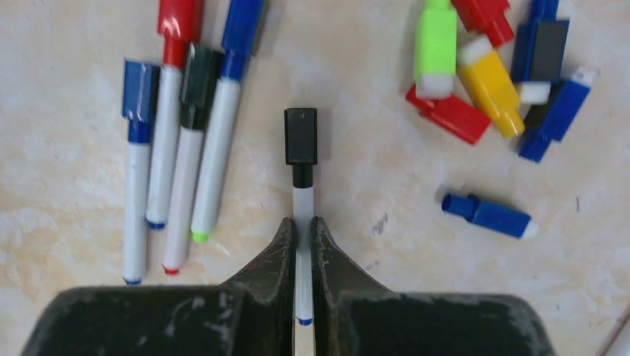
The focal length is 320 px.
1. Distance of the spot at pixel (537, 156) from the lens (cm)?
Estimated at 13.1 cm.
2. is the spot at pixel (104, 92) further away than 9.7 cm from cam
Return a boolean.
true
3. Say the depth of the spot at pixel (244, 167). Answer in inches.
About 5.7 in from the camera.
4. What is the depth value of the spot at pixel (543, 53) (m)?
Roughly 0.119 m.
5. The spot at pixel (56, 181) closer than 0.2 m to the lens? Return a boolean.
true
